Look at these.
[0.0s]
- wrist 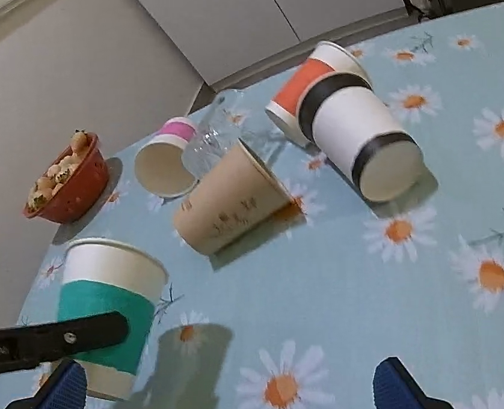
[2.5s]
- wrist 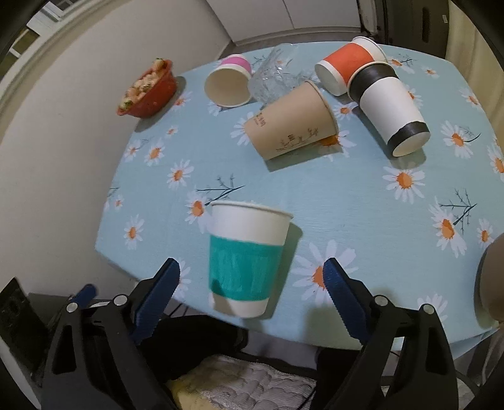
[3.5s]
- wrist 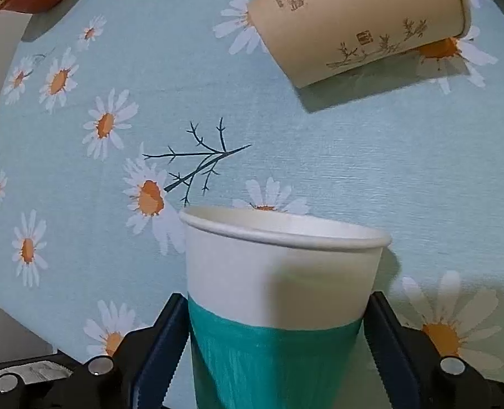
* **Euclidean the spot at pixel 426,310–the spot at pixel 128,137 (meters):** 0.206
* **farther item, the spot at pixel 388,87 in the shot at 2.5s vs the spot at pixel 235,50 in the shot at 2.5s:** spot at pixel 235,50 in the shot at 2.5s
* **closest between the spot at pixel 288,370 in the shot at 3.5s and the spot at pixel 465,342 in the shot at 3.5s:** spot at pixel 288,370 in the shot at 3.5s
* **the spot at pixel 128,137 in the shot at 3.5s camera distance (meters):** 0.218
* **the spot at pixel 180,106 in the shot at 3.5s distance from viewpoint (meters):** 0.205
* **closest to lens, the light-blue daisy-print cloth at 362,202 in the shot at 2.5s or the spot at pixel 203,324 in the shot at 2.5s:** light-blue daisy-print cloth at 362,202 in the shot at 2.5s
